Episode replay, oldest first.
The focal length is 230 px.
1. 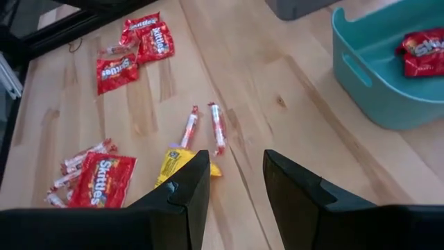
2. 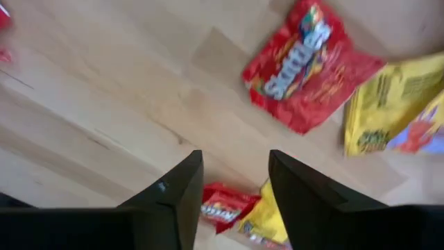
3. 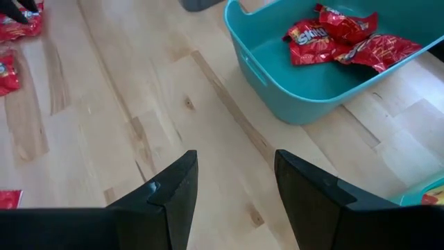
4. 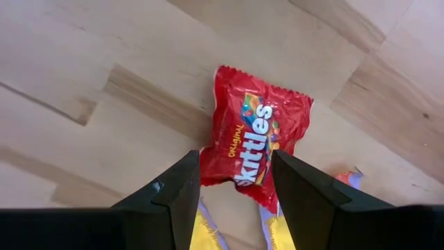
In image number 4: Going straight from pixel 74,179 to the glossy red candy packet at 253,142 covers 12.0cm.
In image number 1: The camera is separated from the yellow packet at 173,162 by 27.0cm.
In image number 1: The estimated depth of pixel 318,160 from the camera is 24.9cm.
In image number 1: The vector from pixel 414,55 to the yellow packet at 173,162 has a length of 30.5cm.
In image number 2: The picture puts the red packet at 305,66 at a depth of 14.9cm.
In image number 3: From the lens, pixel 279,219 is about 21.2cm away.
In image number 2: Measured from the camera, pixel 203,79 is 17.0cm away.
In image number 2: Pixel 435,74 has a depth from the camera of 14.3cm.
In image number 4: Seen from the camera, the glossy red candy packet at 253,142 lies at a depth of 13.0cm.
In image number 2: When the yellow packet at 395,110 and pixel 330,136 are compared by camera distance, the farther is pixel 330,136.
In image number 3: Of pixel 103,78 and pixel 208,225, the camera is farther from pixel 103,78.
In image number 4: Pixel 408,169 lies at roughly 16.8cm from the camera.
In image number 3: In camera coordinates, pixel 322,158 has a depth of 23.0cm.
